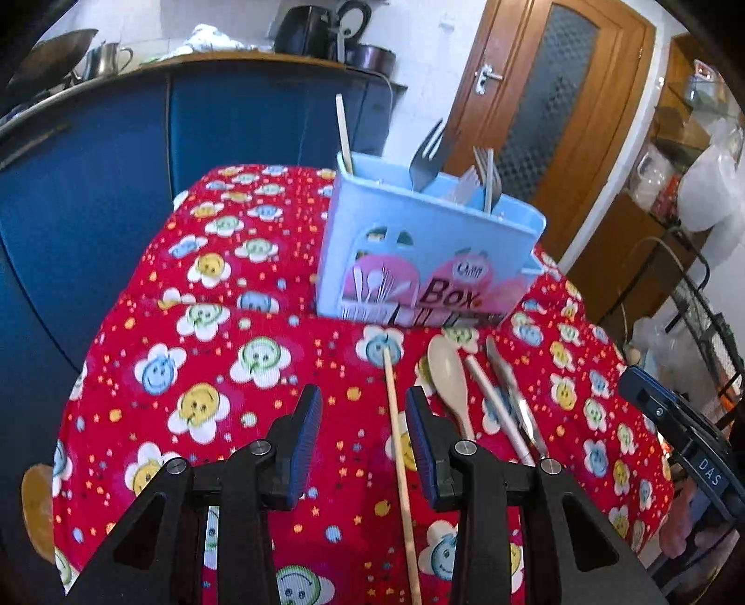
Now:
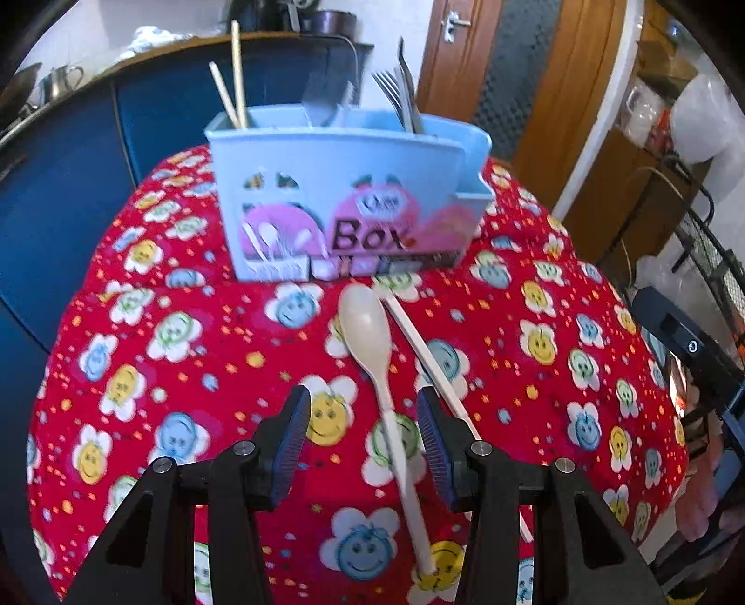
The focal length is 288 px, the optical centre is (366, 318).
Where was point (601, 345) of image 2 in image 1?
[607, 396]
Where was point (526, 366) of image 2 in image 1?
[556, 411]
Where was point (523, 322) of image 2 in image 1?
[552, 375]
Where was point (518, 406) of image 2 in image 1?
[551, 441]
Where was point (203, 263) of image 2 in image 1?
[275, 290]
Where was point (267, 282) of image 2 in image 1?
[352, 321]
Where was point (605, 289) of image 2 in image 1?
[610, 350]
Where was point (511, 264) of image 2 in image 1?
[541, 325]
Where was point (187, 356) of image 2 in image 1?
[278, 383]
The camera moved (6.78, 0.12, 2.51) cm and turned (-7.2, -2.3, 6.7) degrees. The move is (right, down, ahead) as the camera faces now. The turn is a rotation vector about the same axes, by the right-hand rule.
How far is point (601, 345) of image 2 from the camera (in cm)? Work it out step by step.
In image 1: (607, 396)
Lens distortion: too large to triangulate
Depth by eye ~ 19.6 cm
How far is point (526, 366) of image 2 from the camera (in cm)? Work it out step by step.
In image 1: (556, 411)
Lens distortion: too large to triangulate
Depth by eye ~ 17.5 cm
